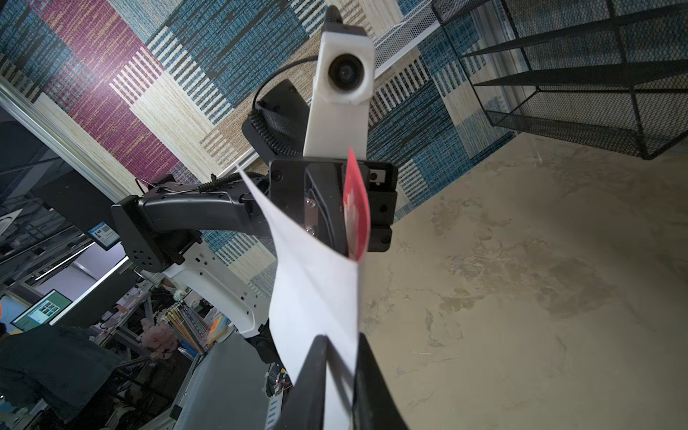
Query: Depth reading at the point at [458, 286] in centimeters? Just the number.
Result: 43.7
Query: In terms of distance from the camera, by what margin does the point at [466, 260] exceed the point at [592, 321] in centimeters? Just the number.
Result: 17.4
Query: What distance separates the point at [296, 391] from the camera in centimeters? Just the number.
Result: 6.6
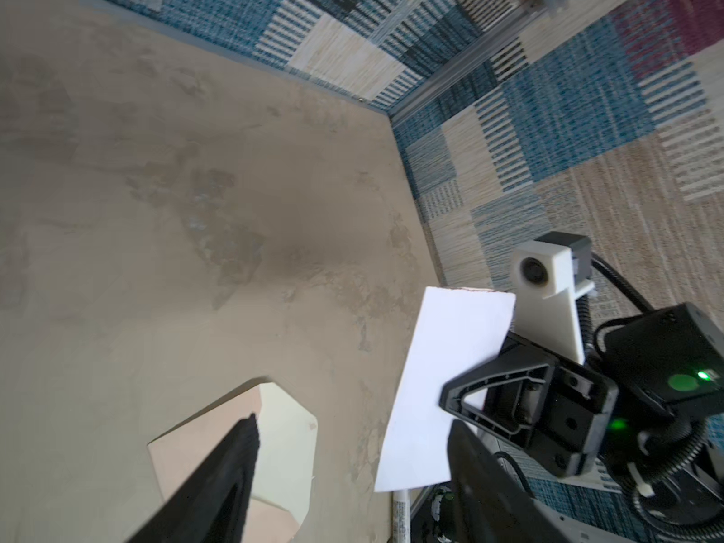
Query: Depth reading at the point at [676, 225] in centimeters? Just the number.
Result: 52.9
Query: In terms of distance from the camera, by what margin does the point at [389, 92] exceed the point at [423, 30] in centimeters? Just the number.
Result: 14.5
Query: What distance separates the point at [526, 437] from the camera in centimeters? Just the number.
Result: 22.3
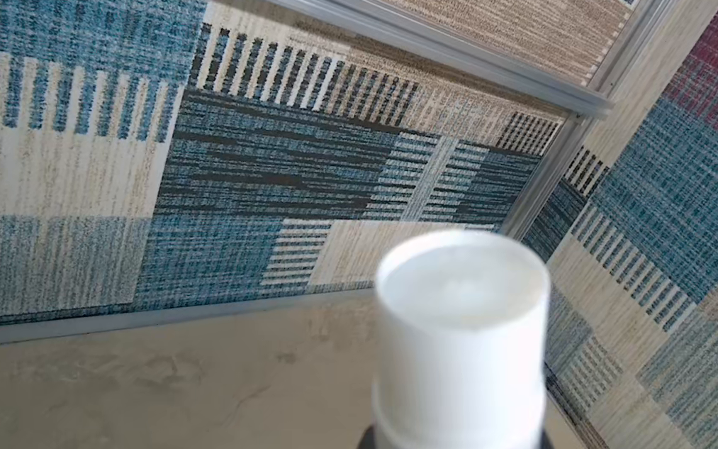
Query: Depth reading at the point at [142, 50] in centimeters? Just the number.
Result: 43.8
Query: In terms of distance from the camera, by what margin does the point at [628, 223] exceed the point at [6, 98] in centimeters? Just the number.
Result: 23.4
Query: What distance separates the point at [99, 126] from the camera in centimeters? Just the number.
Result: 46.8
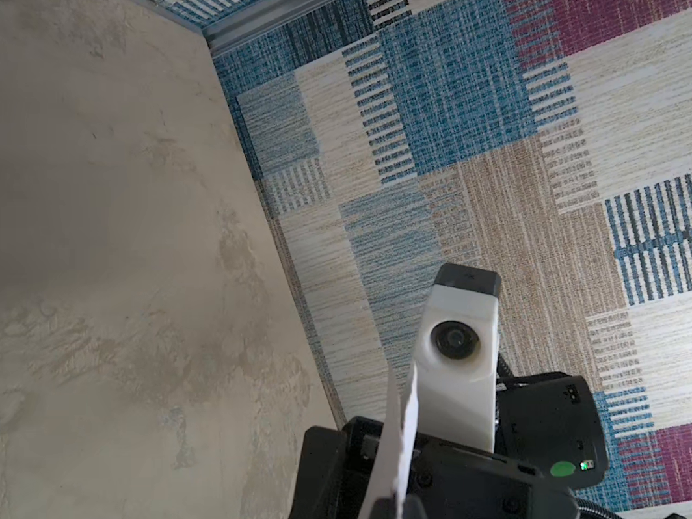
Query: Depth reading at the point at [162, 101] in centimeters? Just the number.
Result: 56.2
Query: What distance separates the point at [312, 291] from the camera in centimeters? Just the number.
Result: 78.8
